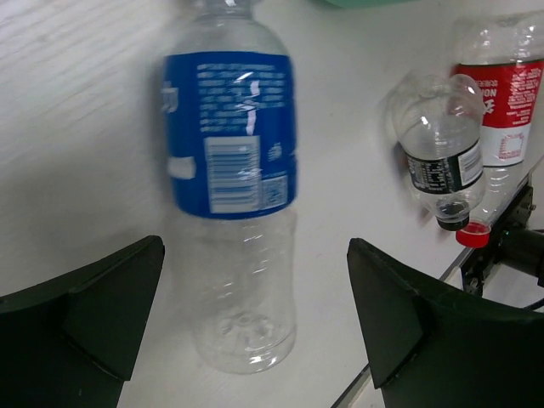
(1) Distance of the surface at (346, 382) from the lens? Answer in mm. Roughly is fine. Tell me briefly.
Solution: The camera is 371 mm from the surface at (346, 382).
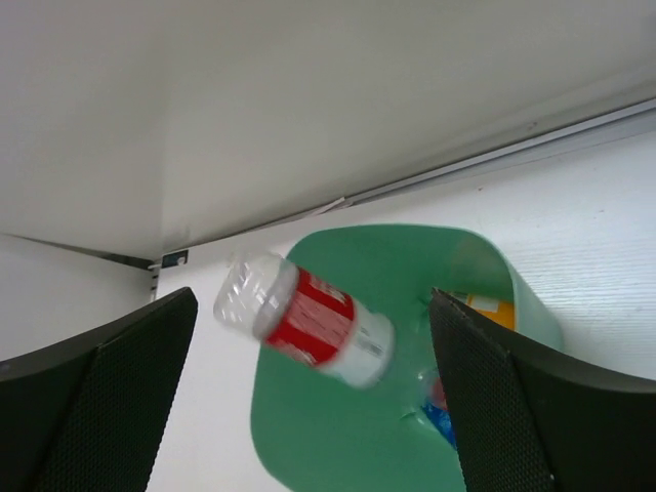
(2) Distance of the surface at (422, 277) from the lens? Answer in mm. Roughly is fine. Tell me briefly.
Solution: The camera is 419 mm from the surface at (422, 277).
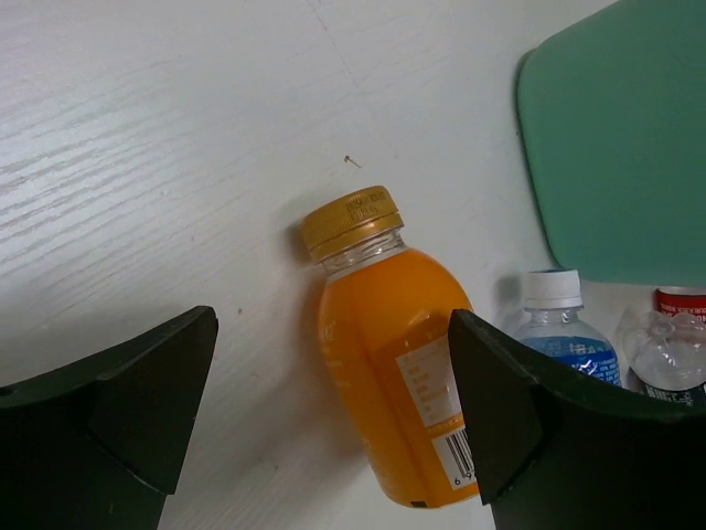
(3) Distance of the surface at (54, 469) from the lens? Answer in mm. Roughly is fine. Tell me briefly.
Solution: The camera is 70 mm from the surface at (54, 469).
